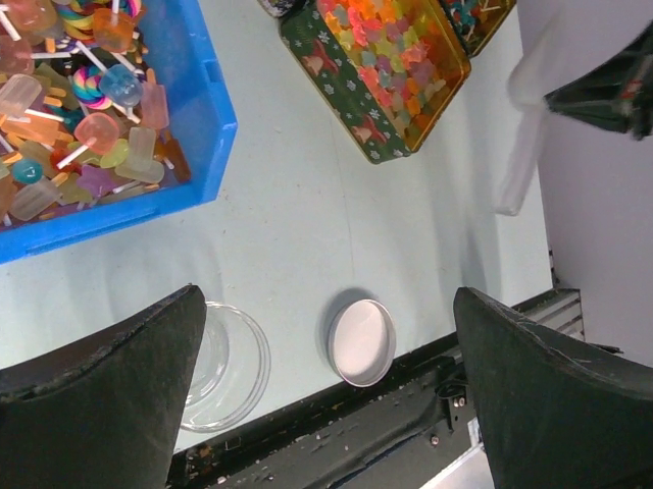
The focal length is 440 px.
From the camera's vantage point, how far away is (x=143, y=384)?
10.4 centimetres

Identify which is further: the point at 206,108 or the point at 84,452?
the point at 206,108

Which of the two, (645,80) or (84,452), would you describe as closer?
(84,452)

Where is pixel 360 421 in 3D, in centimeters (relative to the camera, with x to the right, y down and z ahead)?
(3.4, 17.6, 43.5)

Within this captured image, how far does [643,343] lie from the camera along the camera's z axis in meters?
0.70

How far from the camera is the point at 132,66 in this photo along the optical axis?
259mm

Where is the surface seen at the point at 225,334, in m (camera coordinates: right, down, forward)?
(-0.081, 0.073, 0.355)

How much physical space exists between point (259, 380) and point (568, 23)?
2.442ft

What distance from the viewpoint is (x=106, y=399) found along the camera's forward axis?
0.287 feet

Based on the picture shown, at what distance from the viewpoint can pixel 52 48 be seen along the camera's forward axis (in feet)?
0.79

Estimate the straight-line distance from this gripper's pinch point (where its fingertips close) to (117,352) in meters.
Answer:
0.07

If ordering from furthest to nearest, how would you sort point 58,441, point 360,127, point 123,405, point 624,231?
point 624,231, point 360,127, point 123,405, point 58,441

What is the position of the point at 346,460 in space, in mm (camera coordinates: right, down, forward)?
(19, 209, 420)

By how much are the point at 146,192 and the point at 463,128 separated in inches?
17.57

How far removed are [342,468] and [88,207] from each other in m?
0.32

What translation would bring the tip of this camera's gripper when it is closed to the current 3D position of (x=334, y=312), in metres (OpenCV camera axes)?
(0.008, 0.048, 0.277)

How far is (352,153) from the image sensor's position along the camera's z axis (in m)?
0.46

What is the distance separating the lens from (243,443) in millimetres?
365

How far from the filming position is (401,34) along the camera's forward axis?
495 millimetres

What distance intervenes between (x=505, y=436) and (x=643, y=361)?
2.577 feet

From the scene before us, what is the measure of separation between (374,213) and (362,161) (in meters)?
0.06

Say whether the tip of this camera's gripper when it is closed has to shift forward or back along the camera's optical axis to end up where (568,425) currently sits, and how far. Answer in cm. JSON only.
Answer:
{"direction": "back", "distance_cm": 7.3}

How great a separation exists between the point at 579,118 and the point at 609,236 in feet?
1.17

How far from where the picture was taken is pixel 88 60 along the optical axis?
0.26 m

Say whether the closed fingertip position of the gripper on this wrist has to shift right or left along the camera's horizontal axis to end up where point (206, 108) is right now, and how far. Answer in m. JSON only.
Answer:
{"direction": "left", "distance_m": 0.067}

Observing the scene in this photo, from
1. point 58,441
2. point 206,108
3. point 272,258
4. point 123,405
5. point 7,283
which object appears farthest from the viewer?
point 272,258

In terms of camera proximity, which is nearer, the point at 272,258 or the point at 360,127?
the point at 272,258
